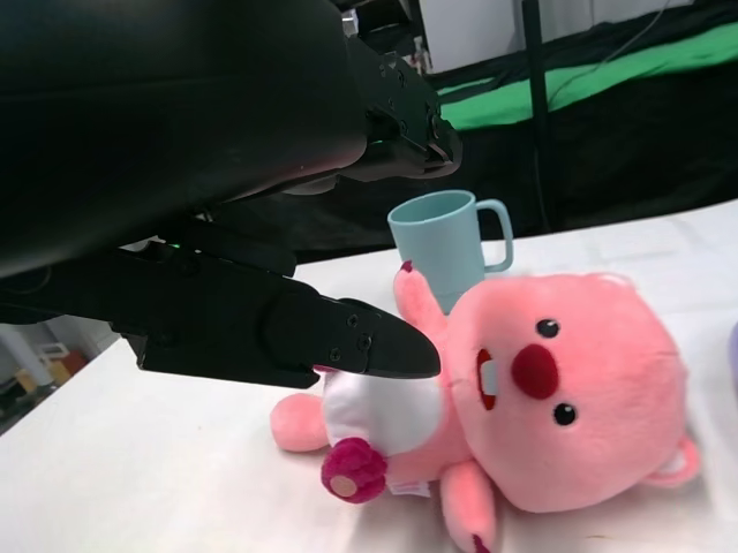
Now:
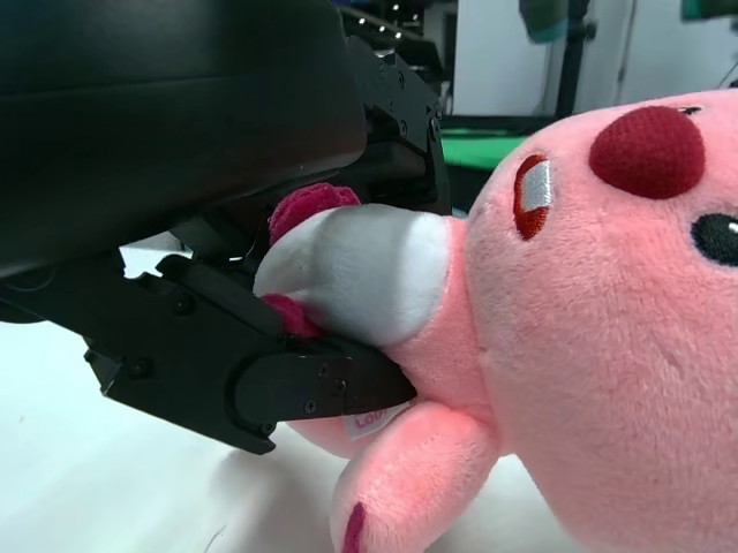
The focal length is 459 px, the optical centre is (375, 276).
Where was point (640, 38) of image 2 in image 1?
out of view
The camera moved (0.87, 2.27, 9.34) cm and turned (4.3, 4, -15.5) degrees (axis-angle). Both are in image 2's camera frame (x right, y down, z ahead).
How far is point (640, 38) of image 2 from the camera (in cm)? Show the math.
In image 1: out of view, so can't triangulate
Estimated depth: about 136.0 cm
